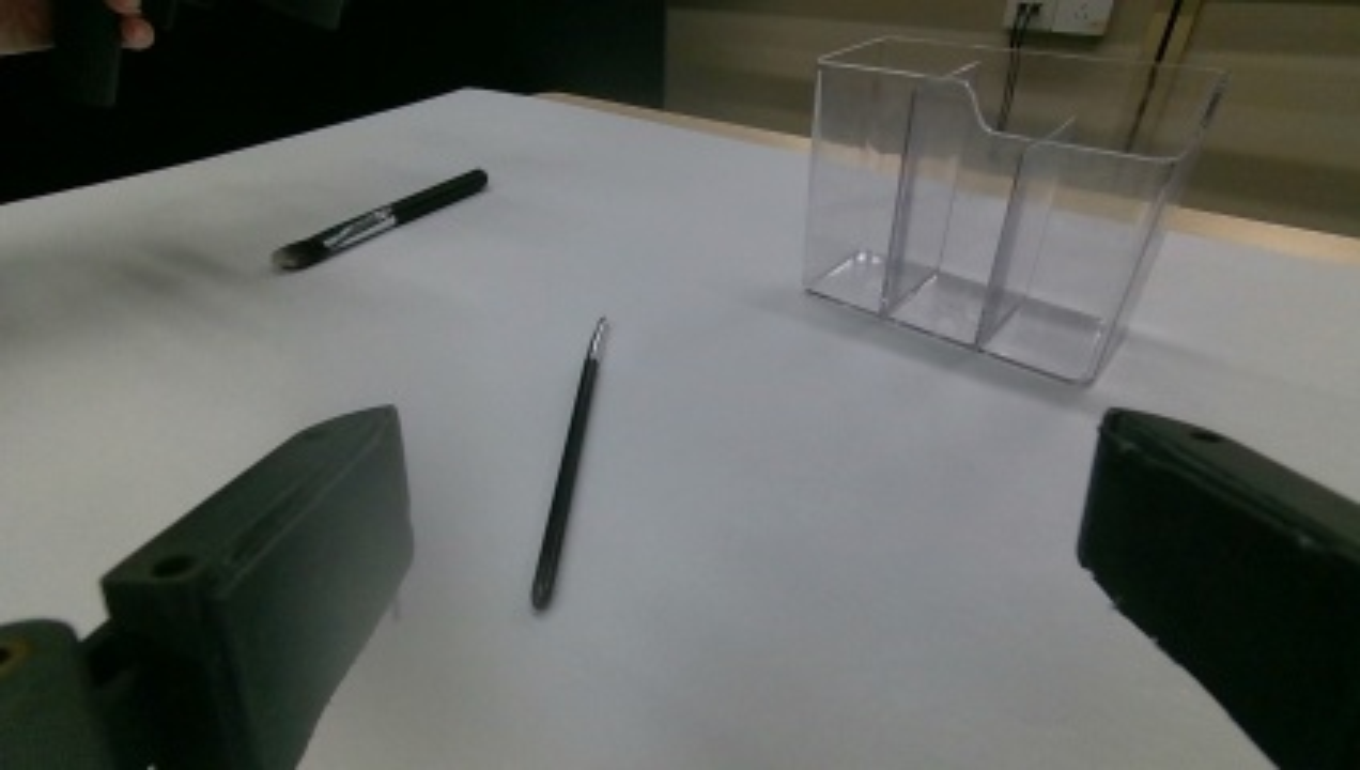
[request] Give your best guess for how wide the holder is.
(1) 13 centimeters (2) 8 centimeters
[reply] (1) 13 centimeters
